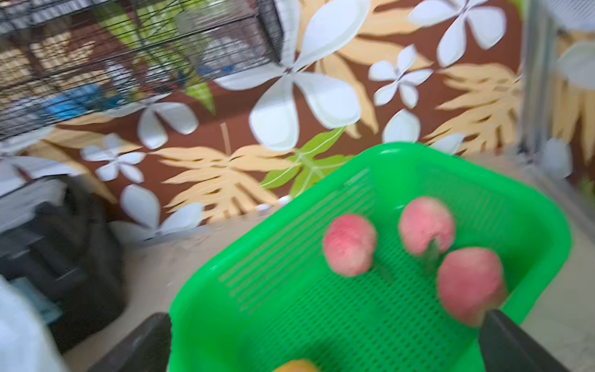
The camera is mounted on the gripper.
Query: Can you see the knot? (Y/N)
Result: N
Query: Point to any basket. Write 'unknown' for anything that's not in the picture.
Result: (x=410, y=153)
